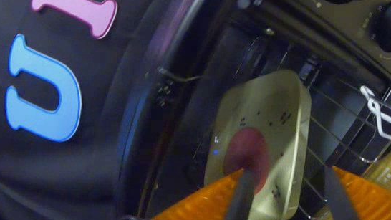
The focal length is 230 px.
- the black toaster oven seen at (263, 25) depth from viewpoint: 10cm.
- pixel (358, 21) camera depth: 9cm.
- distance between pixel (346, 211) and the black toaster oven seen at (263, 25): 11cm.
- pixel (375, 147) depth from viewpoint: 14cm.
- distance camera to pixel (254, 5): 9cm.
